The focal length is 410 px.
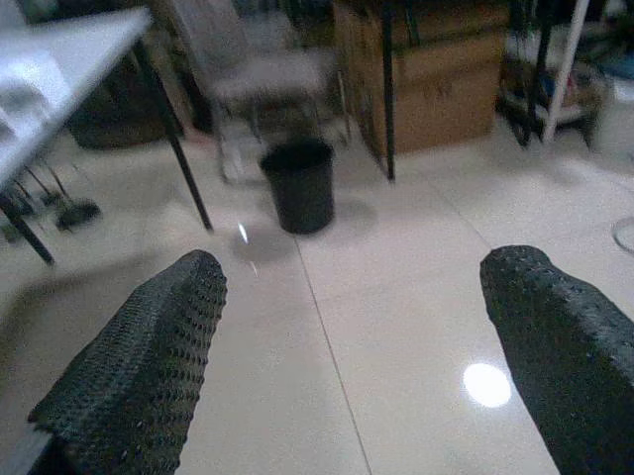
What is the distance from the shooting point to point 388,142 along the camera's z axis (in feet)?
4.479

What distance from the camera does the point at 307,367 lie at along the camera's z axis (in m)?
0.932

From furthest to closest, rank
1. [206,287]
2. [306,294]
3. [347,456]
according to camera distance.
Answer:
[306,294]
[347,456]
[206,287]

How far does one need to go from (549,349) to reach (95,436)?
0.075 meters

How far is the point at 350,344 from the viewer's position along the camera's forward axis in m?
0.960

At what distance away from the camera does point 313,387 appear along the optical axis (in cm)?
89.7

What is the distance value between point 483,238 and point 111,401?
121.4cm

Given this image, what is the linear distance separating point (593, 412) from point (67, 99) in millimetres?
678

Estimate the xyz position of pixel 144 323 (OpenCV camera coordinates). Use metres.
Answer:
(-0.029, 0.014, 0.066)

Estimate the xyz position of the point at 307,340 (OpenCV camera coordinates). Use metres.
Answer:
(-0.033, 0.252, 0.985)

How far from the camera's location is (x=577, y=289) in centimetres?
7.1

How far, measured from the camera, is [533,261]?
0.280ft

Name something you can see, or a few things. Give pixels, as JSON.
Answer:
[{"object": "bin", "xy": [300, 183]}]

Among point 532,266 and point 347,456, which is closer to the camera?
point 532,266

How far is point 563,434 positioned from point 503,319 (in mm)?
26

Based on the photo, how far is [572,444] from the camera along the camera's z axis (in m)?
0.067

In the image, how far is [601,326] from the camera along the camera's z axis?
0.203ft
